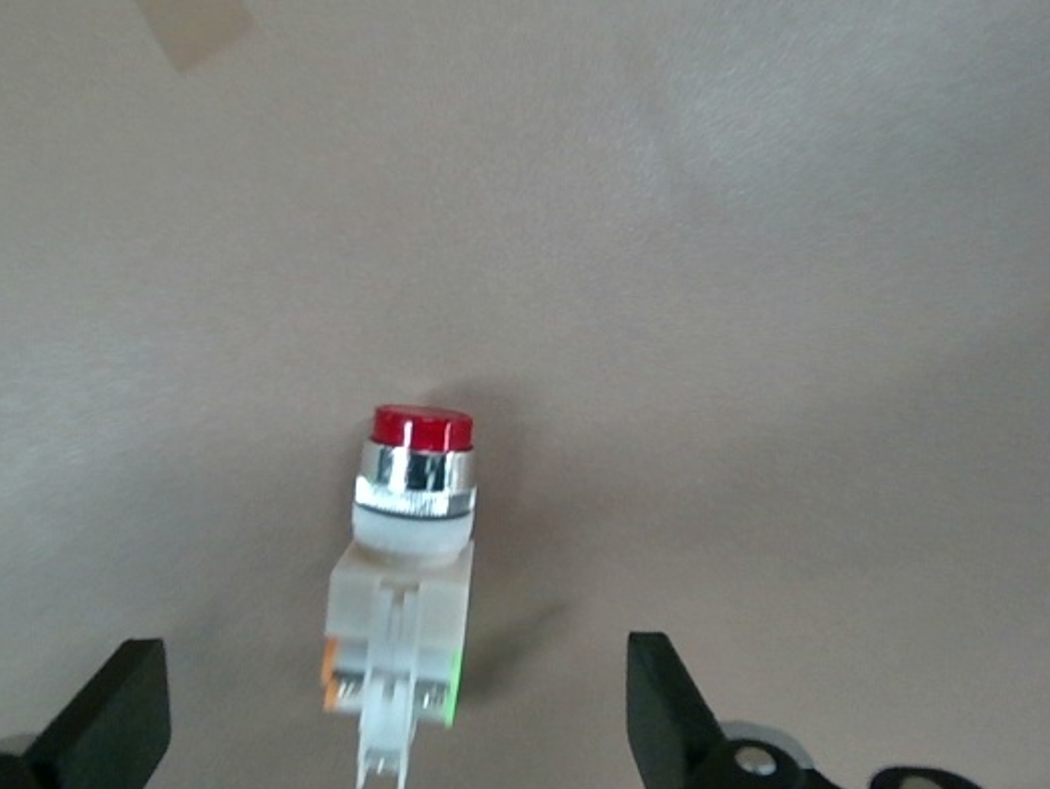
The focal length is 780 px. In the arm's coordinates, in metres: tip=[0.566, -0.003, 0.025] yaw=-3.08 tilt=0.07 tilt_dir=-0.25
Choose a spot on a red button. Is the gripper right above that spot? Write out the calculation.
Red button: at (407, 572)
Going straight down, the gripper lands at: (407, 635)
Error right in the image ≈ 0.000 m
Error up in the image ≈ 0.013 m
Image right, in the arm's axes = (cos(yaw), sin(yaw)) = (cos(-3.08), sin(-3.08)) = (-0.998, -0.062)
Image up, in the arm's axes = (-sin(yaw), cos(yaw)) = (0.062, -0.998)
Move = error right × image right + error up × image up = 0.000 × (-0.998, -0.062) + 0.013 × (0.062, -0.998) = (0.001, -0.013) m
Goal = tip + move = (0.566, -0.003) + (0.001, -0.013) = (0.567, -0.016) m
Distance to move = √(0.001² + (-0.013)²) = 0.013 m
Lined up (within 0.02 m)? 0.013 < 0.02, so yes
